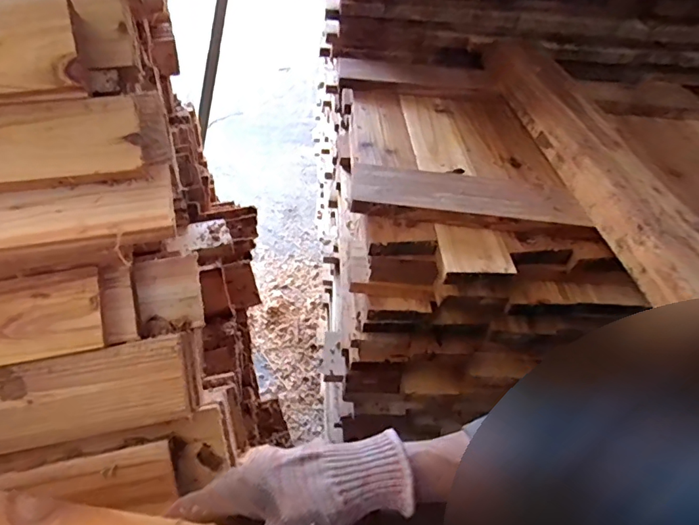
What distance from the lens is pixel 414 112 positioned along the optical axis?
726 mm

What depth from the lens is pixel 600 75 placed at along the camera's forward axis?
0.87 m

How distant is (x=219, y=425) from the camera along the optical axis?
0.44m

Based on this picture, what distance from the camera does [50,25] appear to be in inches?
14.20

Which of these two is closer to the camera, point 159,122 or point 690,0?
point 159,122

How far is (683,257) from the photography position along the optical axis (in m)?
0.44

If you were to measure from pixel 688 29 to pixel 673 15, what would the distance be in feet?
0.11

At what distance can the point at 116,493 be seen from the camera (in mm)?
391

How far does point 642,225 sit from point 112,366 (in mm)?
501

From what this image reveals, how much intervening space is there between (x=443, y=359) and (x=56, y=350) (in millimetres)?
417

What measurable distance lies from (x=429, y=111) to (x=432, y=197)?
253mm

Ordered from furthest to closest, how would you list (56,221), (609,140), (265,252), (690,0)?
(265,252) > (690,0) > (609,140) > (56,221)

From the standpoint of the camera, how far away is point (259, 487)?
0.30 metres

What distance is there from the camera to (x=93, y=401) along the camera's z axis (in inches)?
15.40

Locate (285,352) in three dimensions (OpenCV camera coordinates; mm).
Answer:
(-222, 307, 1617)

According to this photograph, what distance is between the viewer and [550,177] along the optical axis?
23.55 inches

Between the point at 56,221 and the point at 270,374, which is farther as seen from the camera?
the point at 270,374

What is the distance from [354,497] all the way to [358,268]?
0.934ft

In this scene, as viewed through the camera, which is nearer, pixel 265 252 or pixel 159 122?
pixel 159 122

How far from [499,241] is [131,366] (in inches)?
15.07

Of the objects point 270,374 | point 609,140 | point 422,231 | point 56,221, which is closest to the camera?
point 56,221

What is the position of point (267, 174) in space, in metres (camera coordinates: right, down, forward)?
(-0.440, -0.468, 2.495)

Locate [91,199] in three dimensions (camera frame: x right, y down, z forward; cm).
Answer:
(-21.9, -5.4, 38.6)
